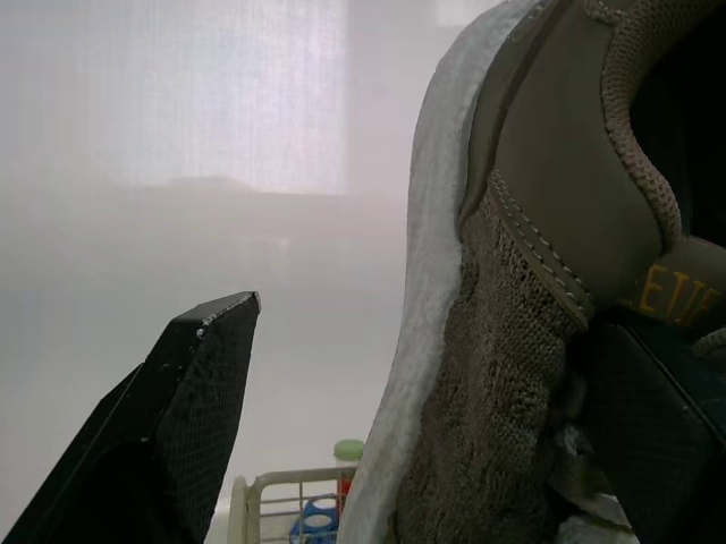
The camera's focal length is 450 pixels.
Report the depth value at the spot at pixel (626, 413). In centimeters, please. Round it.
7 centimeters
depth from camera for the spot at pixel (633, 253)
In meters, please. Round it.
0.07 meters
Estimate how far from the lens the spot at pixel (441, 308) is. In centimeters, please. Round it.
10 centimeters
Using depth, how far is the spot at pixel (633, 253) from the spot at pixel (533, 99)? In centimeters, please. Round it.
3 centimeters
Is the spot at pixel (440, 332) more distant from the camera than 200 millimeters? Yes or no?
no
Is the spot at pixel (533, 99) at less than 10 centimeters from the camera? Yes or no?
yes
